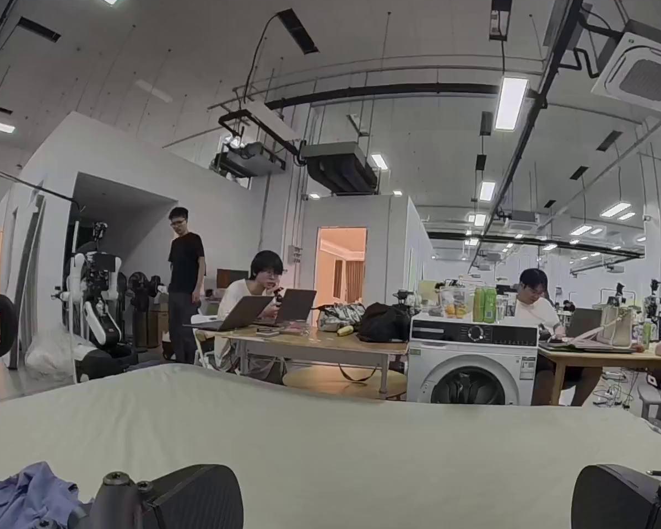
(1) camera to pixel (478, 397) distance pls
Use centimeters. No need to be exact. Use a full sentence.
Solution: Pixel (478, 397) lies at roughly 121 centimeters from the camera.
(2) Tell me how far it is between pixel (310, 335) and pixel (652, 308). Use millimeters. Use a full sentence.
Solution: Going straight from pixel (310, 335) to pixel (652, 308) covers 5205 millimeters.
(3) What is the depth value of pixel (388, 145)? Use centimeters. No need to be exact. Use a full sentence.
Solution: Pixel (388, 145) is at a depth of 797 centimeters.
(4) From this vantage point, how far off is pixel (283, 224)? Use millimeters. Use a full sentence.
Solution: Measured from the camera, pixel (283, 224) is 6559 millimeters away.
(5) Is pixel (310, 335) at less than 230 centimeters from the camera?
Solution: yes
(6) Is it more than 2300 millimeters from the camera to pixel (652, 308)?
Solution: yes
